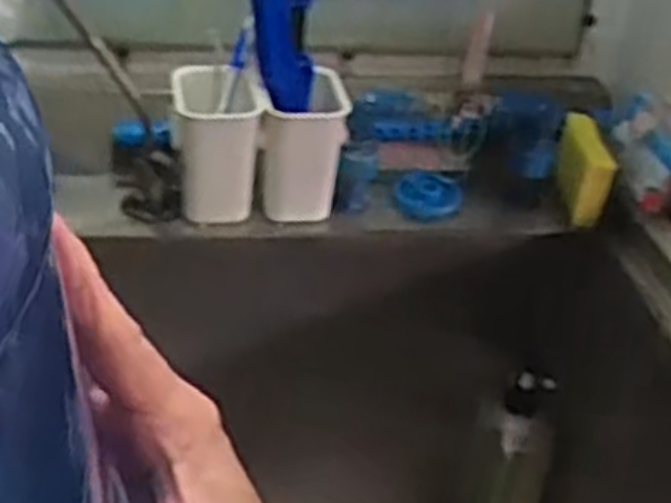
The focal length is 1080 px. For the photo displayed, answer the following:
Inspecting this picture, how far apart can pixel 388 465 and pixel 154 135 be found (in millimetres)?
403

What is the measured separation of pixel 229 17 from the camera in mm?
1019

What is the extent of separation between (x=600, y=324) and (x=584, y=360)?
0.035 meters

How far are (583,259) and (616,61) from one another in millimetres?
242

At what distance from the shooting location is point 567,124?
96.5 centimetres

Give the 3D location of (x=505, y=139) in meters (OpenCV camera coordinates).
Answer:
(0.153, -0.101, 0.985)

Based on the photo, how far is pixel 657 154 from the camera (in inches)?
36.94

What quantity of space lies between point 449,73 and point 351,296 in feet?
0.805

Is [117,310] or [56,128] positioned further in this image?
[56,128]

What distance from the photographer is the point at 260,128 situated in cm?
87.0

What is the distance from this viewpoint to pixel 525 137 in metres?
0.971

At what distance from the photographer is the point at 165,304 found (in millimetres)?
964

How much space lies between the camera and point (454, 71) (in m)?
1.056

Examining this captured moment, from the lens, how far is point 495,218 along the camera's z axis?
97.5 centimetres

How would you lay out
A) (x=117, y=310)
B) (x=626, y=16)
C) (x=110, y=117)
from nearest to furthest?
(x=117, y=310) → (x=110, y=117) → (x=626, y=16)

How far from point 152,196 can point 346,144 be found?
0.567ft

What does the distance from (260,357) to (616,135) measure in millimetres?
382

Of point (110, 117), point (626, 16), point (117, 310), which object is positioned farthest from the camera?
point (626, 16)

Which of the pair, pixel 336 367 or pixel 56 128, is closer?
pixel 56 128

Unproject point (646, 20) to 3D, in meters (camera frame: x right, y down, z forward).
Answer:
(0.292, -0.218, 1.029)

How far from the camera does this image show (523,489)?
1031 millimetres

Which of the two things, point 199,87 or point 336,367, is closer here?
point 199,87

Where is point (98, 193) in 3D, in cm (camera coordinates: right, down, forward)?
(-21.0, -5.1, 93.9)
